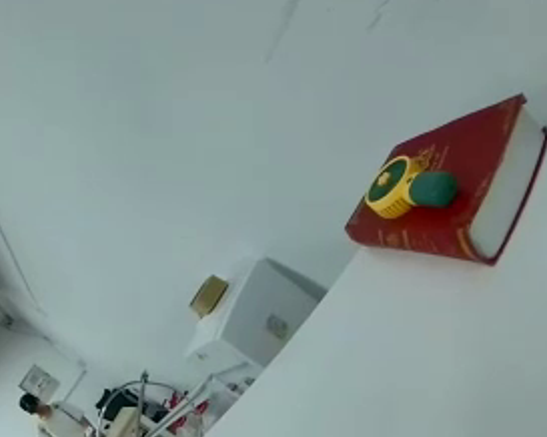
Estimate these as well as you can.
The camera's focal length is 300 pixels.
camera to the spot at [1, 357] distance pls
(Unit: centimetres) 279.2
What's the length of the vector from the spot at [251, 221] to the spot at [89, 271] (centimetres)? 105.4
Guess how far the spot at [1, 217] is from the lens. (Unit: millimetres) 1312
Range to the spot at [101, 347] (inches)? 91.0
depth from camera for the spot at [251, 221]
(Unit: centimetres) 84.3
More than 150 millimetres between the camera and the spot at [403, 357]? Yes
